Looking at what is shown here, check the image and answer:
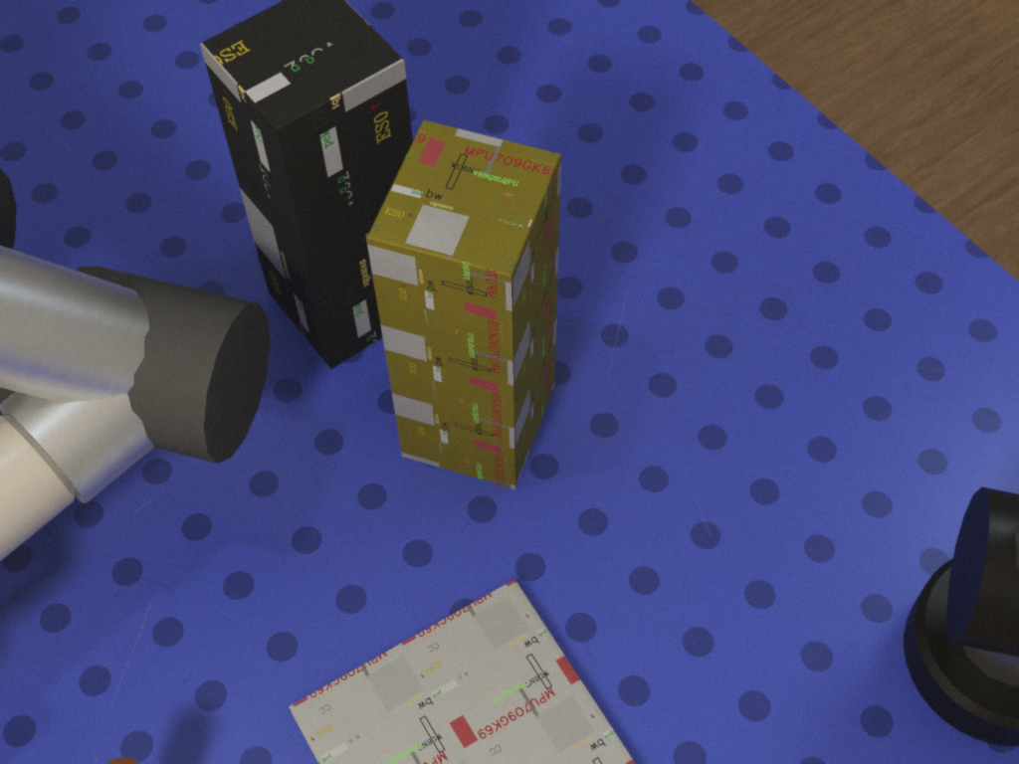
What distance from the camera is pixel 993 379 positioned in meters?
0.84

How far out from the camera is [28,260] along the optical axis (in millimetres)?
639

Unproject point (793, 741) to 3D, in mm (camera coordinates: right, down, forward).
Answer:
(147, 186, 734)

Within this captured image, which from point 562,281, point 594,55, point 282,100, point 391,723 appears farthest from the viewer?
point 594,55

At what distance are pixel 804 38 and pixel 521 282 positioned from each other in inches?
66.21

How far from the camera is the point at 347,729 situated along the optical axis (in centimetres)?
72.9

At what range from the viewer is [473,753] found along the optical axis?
0.72 m

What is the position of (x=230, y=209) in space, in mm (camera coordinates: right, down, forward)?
(-180, -111, 918)

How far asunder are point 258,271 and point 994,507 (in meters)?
0.47

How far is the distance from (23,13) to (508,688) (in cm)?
60.9

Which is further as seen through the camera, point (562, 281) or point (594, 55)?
point (594, 55)

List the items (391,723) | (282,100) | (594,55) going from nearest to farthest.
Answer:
(282,100) < (391,723) < (594,55)

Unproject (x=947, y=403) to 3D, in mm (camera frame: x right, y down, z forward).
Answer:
(258, 13, 837)

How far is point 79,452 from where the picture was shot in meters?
0.66

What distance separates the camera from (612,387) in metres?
0.84

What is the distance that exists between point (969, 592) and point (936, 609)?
77mm

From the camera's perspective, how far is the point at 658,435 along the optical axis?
82.8 centimetres

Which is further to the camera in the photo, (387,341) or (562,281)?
(562,281)

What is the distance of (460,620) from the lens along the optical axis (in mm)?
759

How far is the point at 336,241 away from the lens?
0.76 metres

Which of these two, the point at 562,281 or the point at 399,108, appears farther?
the point at 562,281

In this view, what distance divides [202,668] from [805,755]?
0.32 meters

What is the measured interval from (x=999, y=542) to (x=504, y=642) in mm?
258
